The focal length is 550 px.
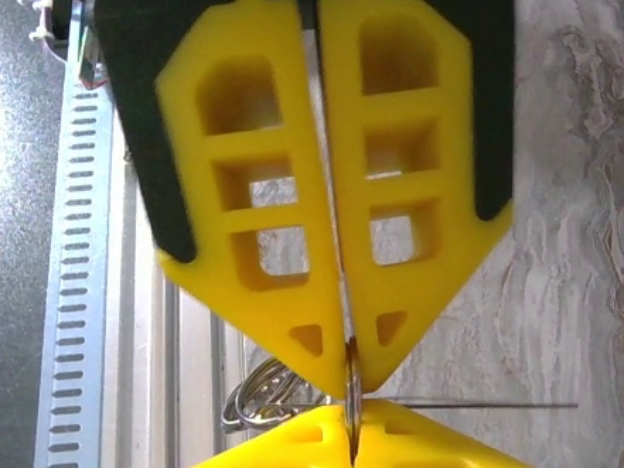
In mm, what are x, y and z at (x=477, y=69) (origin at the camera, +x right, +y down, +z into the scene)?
(22, -22, 72)

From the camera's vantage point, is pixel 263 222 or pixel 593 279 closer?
pixel 263 222

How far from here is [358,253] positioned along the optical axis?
80 millimetres

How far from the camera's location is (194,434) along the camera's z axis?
35.0 centimetres

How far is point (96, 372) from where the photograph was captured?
0.364 meters

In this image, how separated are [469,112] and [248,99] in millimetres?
32

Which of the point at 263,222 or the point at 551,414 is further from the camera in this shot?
the point at 551,414

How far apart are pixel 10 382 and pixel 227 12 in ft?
1.208

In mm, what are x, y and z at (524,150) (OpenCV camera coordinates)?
(159, -62, 402)

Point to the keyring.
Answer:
(255, 400)

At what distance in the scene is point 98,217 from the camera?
399 mm

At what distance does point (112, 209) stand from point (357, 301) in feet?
1.151

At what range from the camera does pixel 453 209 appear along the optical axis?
0.078 meters

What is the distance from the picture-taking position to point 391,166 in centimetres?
8.9

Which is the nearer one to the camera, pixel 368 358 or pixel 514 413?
pixel 368 358

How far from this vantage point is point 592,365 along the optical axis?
35.2 cm

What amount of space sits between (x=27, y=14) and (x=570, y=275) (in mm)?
466

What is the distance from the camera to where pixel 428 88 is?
75mm
